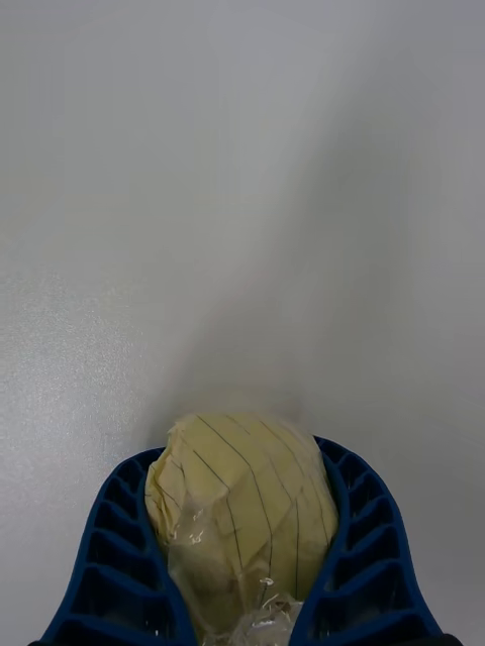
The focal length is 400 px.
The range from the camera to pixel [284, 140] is 14cm.
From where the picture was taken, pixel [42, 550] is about 13cm away.
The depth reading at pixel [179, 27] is 13cm.
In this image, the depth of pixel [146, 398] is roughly 14cm.
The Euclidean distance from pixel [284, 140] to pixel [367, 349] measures 8cm.
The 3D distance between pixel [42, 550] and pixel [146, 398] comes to 6cm.
